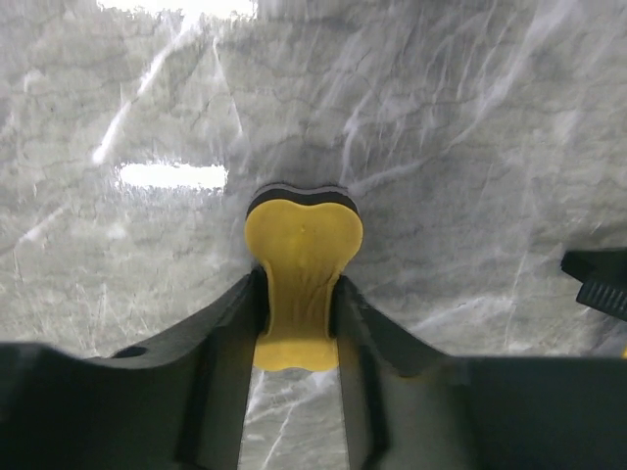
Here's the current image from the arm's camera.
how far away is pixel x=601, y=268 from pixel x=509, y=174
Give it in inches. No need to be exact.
2 inches

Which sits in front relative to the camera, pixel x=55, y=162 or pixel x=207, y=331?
Pixel x=207, y=331

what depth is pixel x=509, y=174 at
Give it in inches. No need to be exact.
5 inches

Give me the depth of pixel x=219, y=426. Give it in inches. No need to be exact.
3 inches

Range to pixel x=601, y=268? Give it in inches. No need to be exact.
5 inches

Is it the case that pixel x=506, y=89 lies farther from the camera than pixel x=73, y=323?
No

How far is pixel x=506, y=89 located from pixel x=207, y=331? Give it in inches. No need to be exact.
5 inches

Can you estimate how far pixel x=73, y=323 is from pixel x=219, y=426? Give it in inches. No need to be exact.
4 inches

